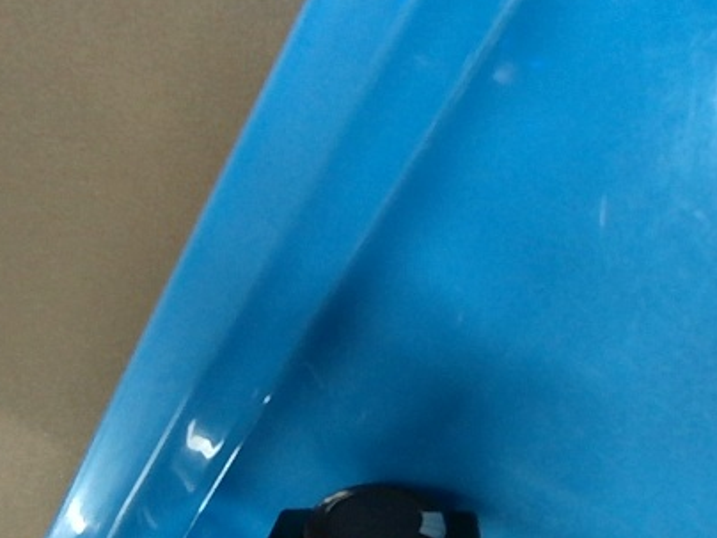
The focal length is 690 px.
### How far is the tray floor at column 645, row 235 from where the picture was taken? Round it.
12 centimetres

### Distance from camera to the spot at pixel column 192, row 474: does it exceed 7 centimetres? (yes/no)
yes

### What is the true 3D distance from the tray floor at column 645, row 235 to the spot at pixel column 192, row 474? Round it.
11 centimetres

### How far away does the spot at pixel column 128, row 464 sit from the point where this was shot? Round it.
14 centimetres

### For the spot at pixel column 128, row 398 and the spot at pixel column 41, row 155, which is farther from the camera?
the spot at pixel column 41, row 155

### Say the depth of the spot at pixel column 36, row 71. Round it.
15 centimetres

### Depth check: which is nearer the camera, the spot at pixel column 183, row 54 or the spot at pixel column 196, row 284?
the spot at pixel column 196, row 284

### From the spot at pixel column 41, row 155, how far is the spot at pixel column 183, row 54? Round it.
4 centimetres

